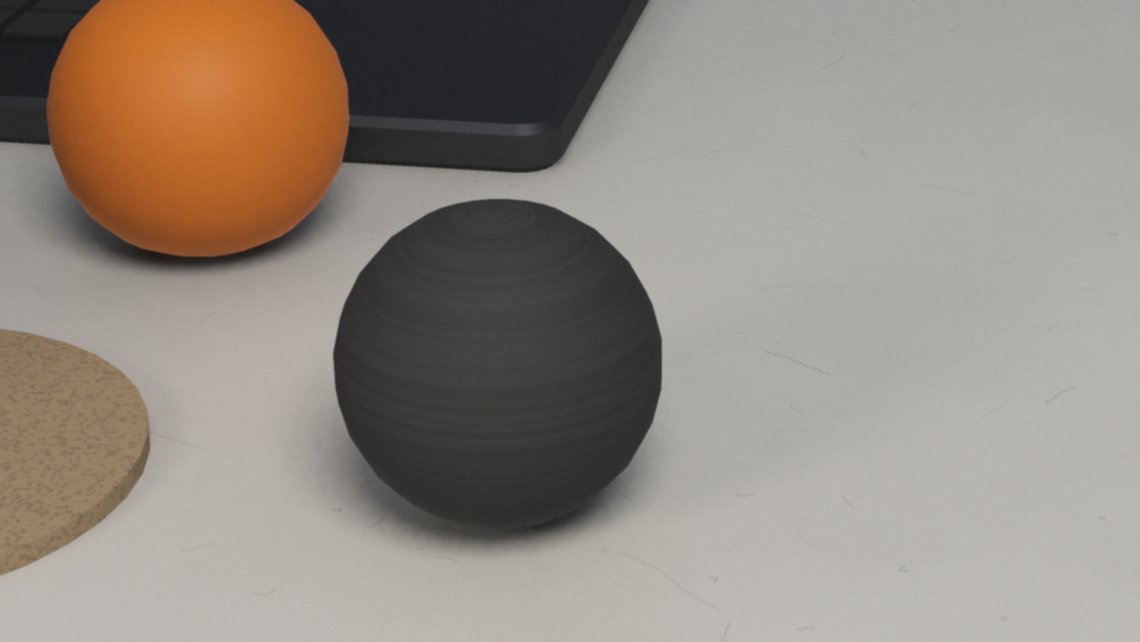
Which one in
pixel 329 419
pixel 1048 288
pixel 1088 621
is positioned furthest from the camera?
pixel 1048 288

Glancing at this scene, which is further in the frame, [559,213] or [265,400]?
[265,400]

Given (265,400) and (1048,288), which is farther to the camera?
(1048,288)

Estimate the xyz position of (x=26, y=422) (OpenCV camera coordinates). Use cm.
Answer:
(-10.1, 1.9, 48.4)

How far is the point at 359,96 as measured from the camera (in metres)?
0.614

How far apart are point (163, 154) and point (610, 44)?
0.527 ft

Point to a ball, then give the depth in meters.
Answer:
[497, 362], 0.419 meters

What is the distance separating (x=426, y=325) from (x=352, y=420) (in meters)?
0.025

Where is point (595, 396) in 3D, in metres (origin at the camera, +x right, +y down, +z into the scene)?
(0.004, 0.012, 0.425)

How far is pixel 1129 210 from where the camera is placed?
57.3 cm

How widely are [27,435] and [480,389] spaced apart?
105 millimetres

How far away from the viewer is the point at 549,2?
67.3 cm

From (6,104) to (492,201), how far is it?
217 millimetres

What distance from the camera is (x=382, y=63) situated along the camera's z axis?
24.95 inches

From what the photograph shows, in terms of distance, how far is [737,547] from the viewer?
0.446 meters

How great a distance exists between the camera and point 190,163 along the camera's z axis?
52.7 centimetres

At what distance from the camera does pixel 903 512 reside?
455mm

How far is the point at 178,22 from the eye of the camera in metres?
0.531
